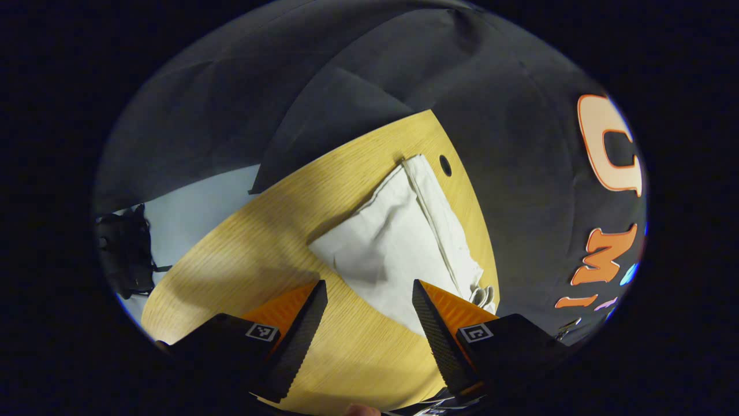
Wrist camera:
Of the point at (358, 227) and the point at (239, 278), the one with the larger depth is the point at (358, 227).
Looking through the camera, the point at (333, 77) is about 29.5cm away.
Of the point at (315, 277) and the point at (272, 131), the one nearer the lens is the point at (315, 277).
The point at (297, 232) appears at a camera distance of 14.2cm.
The z-distance from the camera to the point at (444, 159) is 41.3cm.
